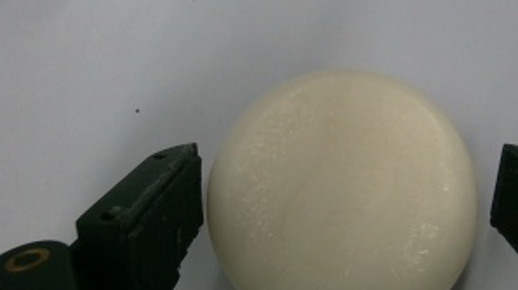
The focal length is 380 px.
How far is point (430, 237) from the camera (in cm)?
8.2
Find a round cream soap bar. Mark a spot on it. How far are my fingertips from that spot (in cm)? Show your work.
Where the fingertips would meet: at (346, 165), depth ≈ 11.4 cm
Round cream soap bar: at (341, 195), depth ≈ 8.5 cm
Forward = object depth - fingertip depth = 8.5 - 11.4 = -2.9 cm
Right of the fingertips ≈ -0.4 cm
Down from the fingertips ≈ 0.5 cm
Total distance = √(forward² + right² + down²) = √((-2.9)² + (-0.4)² + 0.5²) = 3.0 cm
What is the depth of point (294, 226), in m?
0.08
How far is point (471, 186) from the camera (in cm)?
8.7
